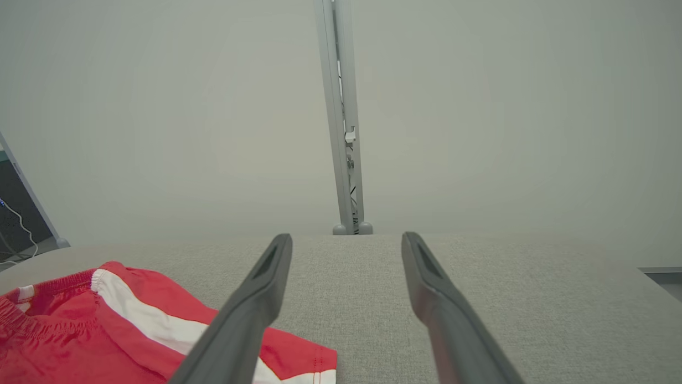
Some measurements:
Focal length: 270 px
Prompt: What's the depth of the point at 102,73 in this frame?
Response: ~68.3 cm

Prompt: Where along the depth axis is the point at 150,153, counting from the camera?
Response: ~74.9 cm

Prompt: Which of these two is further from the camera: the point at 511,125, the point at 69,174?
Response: The point at 69,174

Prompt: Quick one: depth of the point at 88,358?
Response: ~22.7 cm

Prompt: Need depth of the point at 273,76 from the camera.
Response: ~65.0 cm

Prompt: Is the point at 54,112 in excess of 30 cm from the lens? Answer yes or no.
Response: Yes

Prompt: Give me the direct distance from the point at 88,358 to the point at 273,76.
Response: ~59.4 cm

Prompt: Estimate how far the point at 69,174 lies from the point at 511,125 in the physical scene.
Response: ~120.3 cm

